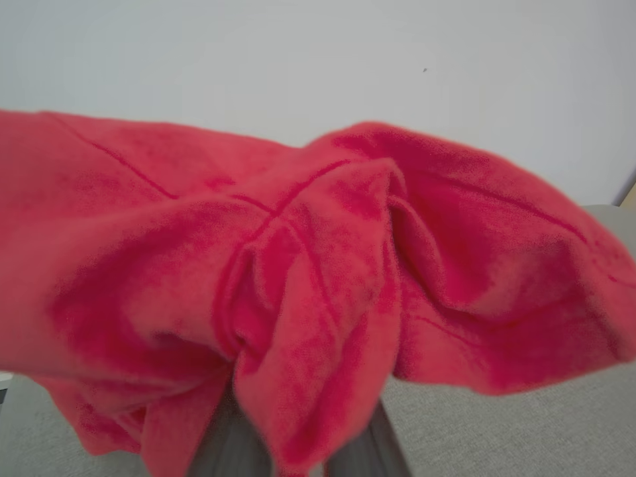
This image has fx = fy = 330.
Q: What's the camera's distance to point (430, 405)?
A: 0.221 metres
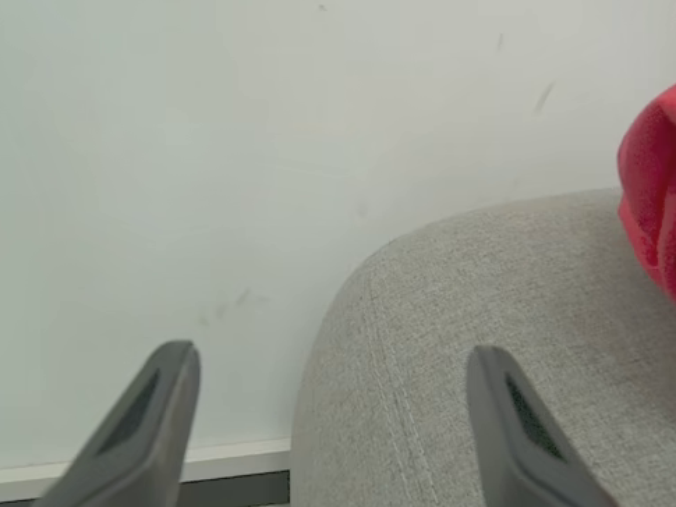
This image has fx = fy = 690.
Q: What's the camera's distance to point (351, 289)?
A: 0.325 metres
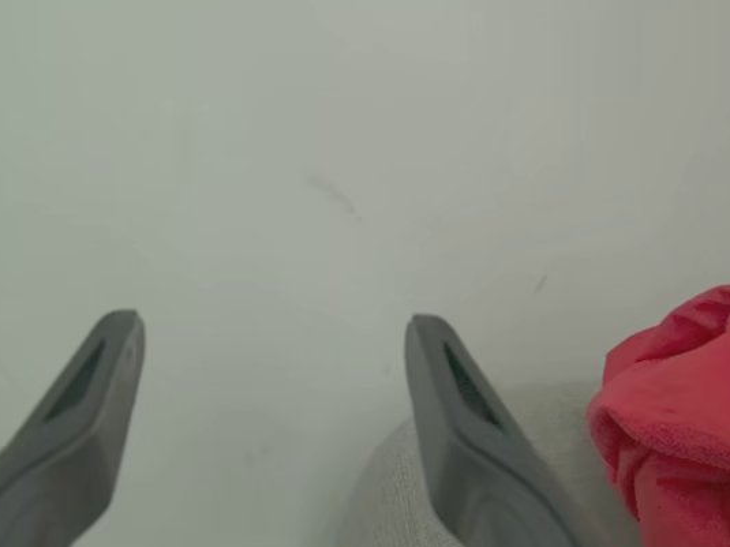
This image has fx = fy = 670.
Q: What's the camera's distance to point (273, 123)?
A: 0.471 metres
